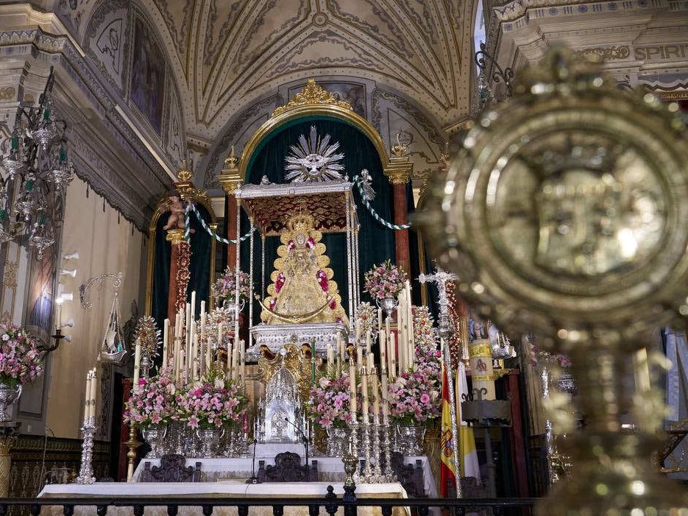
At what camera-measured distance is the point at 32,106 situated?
7.29 m

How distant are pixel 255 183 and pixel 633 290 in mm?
9312

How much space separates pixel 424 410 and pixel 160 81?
8295 millimetres

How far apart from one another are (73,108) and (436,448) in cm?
606

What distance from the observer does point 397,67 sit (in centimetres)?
1293

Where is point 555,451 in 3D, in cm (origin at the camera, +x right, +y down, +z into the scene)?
(134, 123, 426)

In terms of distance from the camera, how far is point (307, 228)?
984cm

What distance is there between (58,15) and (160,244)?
398cm

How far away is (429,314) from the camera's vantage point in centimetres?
868

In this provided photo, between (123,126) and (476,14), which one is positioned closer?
(123,126)

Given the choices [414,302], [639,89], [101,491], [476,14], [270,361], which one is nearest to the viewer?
[639,89]

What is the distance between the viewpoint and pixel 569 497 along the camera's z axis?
1018 millimetres

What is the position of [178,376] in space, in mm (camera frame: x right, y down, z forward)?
(-1632, 1168, 6312)

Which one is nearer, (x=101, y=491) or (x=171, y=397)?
(x=101, y=491)

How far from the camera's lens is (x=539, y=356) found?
7.62 ft

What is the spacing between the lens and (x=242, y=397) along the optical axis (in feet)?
19.5

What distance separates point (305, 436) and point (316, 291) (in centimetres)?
385

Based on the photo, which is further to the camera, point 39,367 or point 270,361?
point 270,361

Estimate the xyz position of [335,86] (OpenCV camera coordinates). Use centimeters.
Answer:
(-19, -344, 1314)

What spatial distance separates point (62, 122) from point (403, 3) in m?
6.94

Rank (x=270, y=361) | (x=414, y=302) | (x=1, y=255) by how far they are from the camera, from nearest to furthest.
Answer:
(x=1, y=255)
(x=270, y=361)
(x=414, y=302)

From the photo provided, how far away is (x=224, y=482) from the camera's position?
186 inches

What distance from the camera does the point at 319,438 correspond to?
6.93 m
